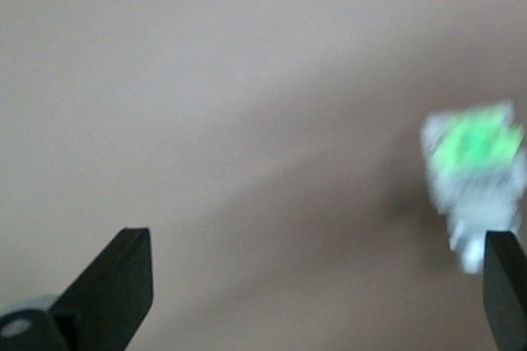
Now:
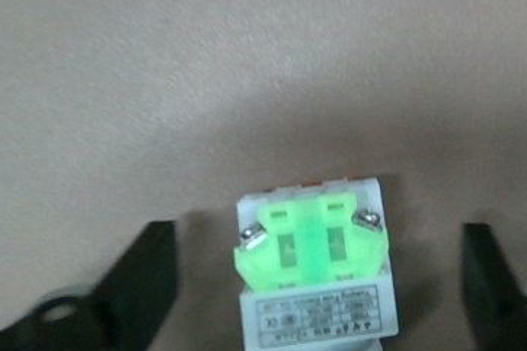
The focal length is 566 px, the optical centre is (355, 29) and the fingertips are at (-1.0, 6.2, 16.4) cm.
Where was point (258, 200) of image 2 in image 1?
[436, 122]
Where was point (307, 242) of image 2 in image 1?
[471, 144]
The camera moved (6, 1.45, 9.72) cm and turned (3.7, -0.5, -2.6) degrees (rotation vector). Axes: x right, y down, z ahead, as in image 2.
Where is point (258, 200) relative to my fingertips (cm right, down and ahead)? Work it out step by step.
Match in image 1: (436, 122)
Lens distortion: small
With the camera's turn undone = (436, 122) rotated by (-3.7, 0.5, 2.6) degrees = (437, 164)
Parallax in x = 437 - 258 = 179 px
Pixels from centre = 437 - 355 = 82 px
Depth = (focal length * move right - pixels from centre * move ahead) / parallax = (566 * 6 - 82 * 9.72) / 179 = (3396 - 797.04) / 179 = 2598.96 / 179 = 14.5 cm
Right of the camera = (x - centre x) * depth / focal length = (258 - 355) * 14.5 / 566 = -2.5 cm
Down from the camera = (y - centre y) * depth / focal length = (200 - 29) * 14.5 / 566 = 4.4 cm
Offset = (right, down, depth) - fingertips = (-2.5, 4.4, 14.5) - (-1.0, 6.2, 16.4) = (-1.5, -1.8, -1.9) cm
If I closed now, would that point be between the fingertips? no
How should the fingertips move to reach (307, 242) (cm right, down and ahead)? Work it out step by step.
Match in image 1: (471, 144)
Lens distortion: small
With the camera's turn undone = (471, 144) rotated by (-3.7, 0.5, 2.6) degrees = (472, 188)
Parallax in x = 472 - 307 = 165 px
Pixels from centre = 472 - 355 = 117 px
Depth = (focal length * move right - pixels from centre * move ahead) / parallax = (566 * 6 - 117 * 9.72) / 165 = (3396 - 1137.24) / 165 = 2258.76 / 165 = 13.7 cm
Right of the camera = (x - centre x) * depth / focal length = (307 - 355) * 13.7 / 566 = -1.2 cm
Down from the camera = (y - centre y) * depth / focal length = (242 - 29) * 13.7 / 566 = 5.2 cm
Offset = (right, down, depth) - fingertips = (-1.2, 5.2, 13.7) - (-1.0, 6.2, 16.4) = (-0.2, -1.0, -2.7) cm
If I closed now, would that point be between the fingertips? maybe
